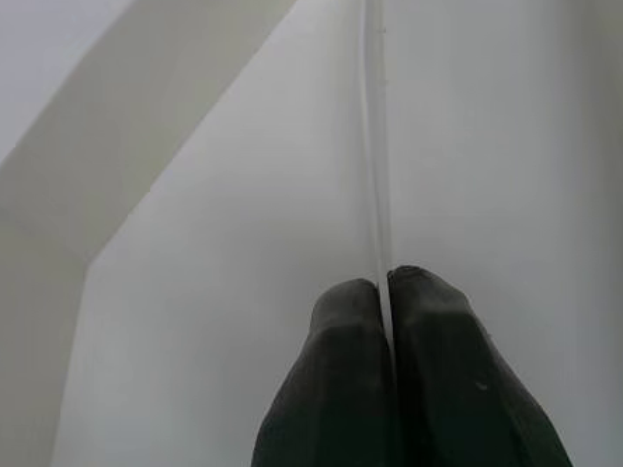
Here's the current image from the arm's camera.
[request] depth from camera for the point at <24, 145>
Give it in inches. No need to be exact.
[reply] Approx. 5 in
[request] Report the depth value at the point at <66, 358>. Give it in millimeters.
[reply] Approx. 130 mm
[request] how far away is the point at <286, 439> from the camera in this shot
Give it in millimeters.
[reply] Approx. 63 mm
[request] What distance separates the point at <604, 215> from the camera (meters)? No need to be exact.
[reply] Approx. 0.12 m
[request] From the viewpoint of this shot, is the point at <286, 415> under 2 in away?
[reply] Nope
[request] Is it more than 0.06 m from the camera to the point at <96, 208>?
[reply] Yep
